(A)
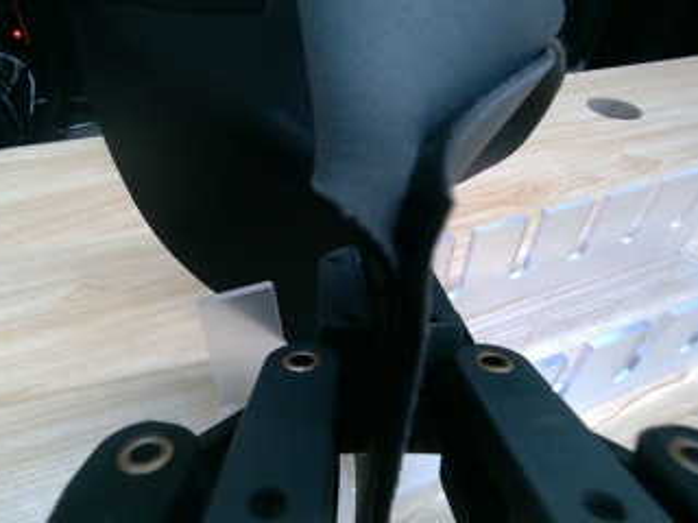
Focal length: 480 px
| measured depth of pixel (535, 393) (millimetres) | 68 |
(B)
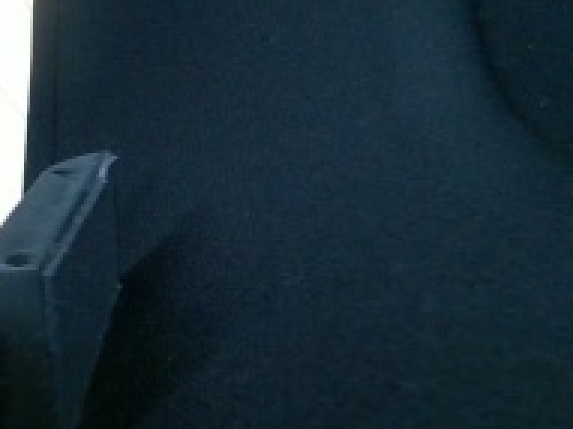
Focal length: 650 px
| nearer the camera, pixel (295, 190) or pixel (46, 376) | pixel (46, 376) |
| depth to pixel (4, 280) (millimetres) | 60 |
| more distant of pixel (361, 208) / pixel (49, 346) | pixel (361, 208) |
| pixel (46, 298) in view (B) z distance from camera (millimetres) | 61 |
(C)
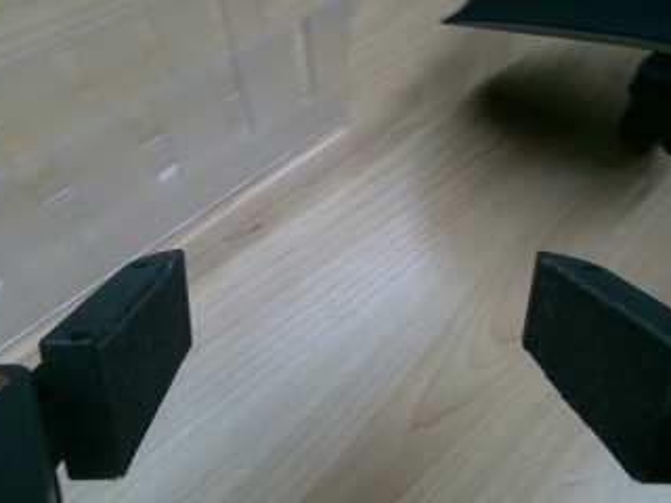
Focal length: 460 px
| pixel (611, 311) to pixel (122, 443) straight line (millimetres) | 83 |
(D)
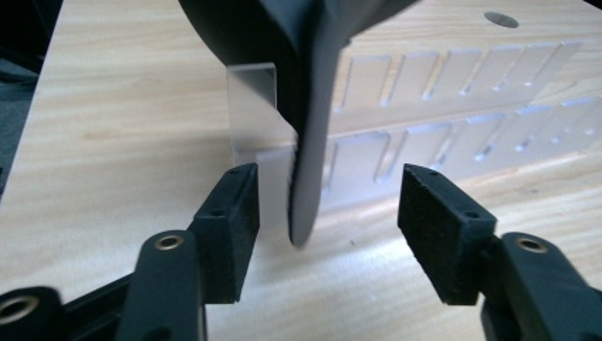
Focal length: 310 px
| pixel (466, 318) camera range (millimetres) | 183 |
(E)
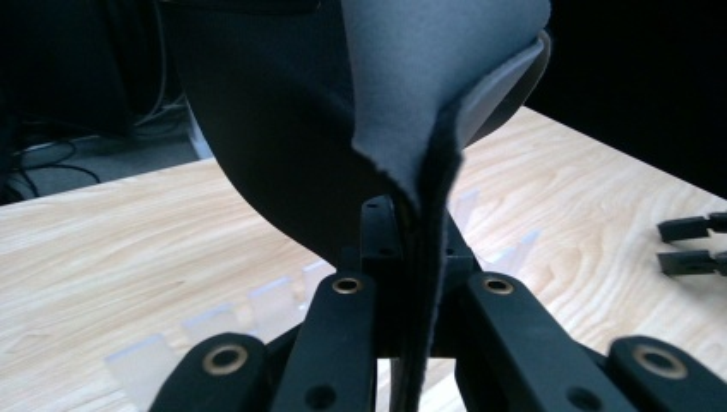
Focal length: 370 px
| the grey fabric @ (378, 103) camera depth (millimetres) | 69 |
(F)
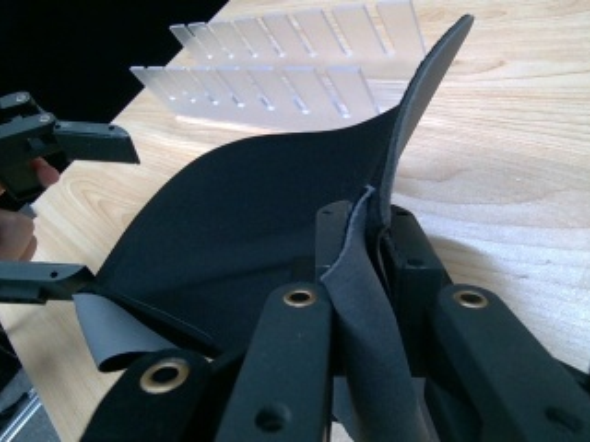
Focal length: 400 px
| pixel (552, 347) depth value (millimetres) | 164 |
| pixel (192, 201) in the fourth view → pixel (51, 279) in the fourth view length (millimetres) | 88 |
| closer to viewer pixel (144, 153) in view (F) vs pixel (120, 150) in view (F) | pixel (120, 150) in view (F) |
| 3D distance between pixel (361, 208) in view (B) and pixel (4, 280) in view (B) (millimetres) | 54 |
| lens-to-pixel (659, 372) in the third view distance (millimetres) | 70 |
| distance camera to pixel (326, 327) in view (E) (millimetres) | 63 |
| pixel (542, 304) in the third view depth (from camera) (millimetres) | 98 |
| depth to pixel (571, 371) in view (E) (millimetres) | 53 |
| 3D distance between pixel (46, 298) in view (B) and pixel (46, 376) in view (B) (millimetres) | 7 |
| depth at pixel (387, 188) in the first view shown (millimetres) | 71 |
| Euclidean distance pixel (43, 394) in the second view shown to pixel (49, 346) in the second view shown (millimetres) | 4 |
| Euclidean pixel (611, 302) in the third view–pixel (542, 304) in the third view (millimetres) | 19 |
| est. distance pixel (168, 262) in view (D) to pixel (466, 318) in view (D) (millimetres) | 188 |
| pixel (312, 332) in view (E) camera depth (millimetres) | 62 |
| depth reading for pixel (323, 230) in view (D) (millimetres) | 210 |
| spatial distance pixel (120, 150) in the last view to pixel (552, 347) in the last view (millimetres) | 220 |
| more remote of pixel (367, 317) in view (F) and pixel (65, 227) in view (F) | pixel (65, 227) in view (F) |
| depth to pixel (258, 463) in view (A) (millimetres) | 54 |
